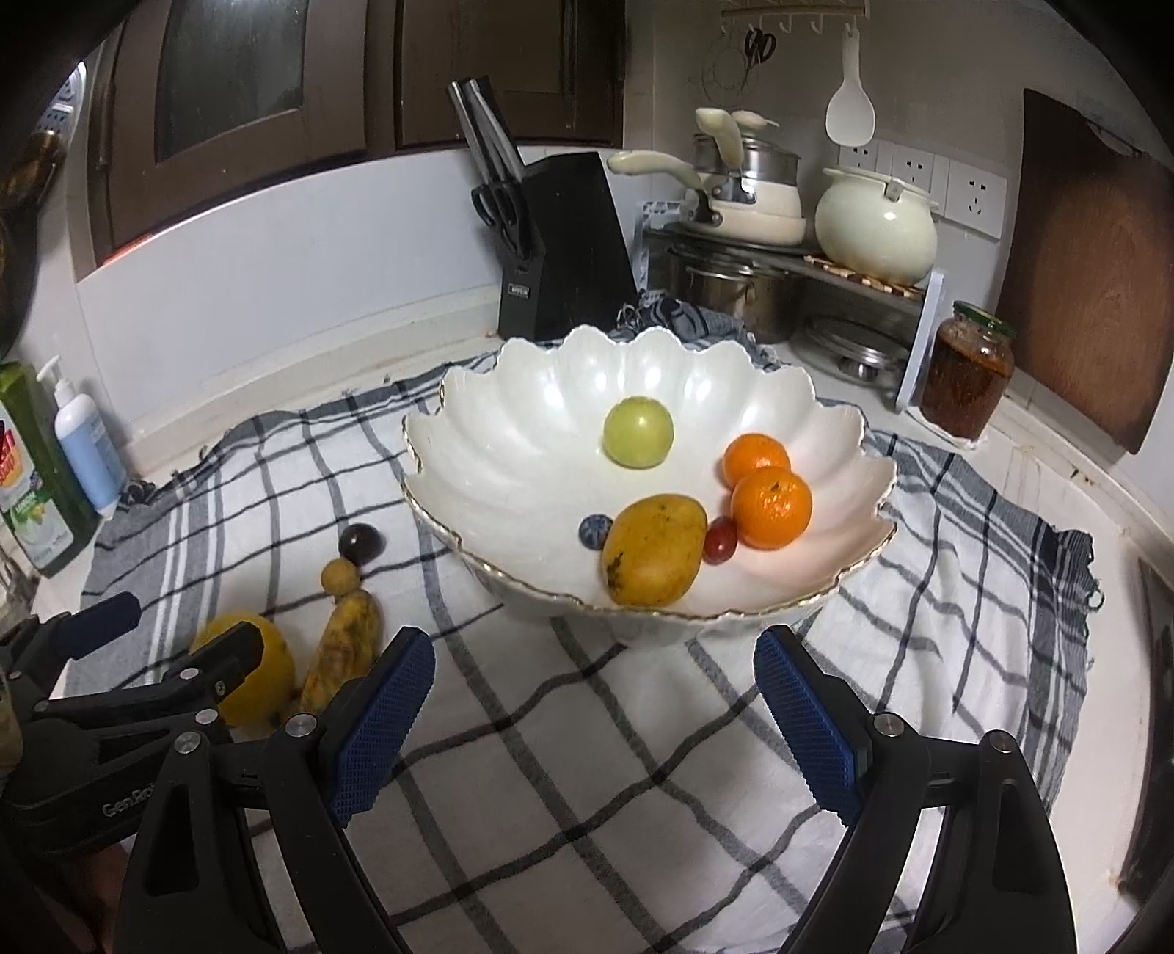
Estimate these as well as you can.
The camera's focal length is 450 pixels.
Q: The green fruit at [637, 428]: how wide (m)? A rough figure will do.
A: 0.05 m.
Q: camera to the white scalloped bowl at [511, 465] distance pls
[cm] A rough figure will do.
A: 31 cm.
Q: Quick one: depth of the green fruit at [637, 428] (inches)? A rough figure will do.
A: 11 in.
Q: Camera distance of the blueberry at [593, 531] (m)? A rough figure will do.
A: 0.25 m.
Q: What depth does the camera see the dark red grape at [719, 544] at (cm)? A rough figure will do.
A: 24 cm.
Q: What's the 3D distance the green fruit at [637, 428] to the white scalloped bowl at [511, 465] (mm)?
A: 89 mm.
